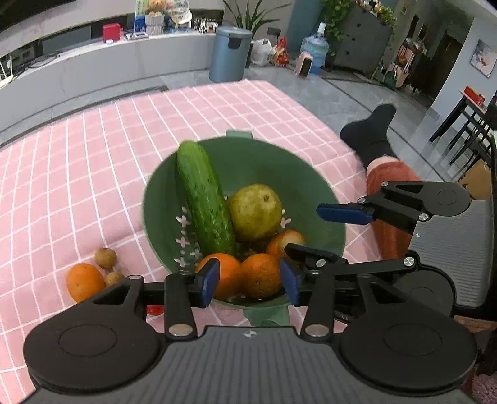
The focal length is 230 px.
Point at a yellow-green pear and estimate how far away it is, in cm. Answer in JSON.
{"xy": [254, 211], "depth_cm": 22.8}
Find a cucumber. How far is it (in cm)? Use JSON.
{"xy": [203, 199], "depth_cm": 21.7}
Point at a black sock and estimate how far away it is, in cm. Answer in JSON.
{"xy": [375, 136], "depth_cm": 40.8}
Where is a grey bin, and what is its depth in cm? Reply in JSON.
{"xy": [229, 53], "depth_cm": 124.3}
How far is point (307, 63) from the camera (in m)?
1.727
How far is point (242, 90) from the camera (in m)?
0.526
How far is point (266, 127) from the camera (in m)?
0.438
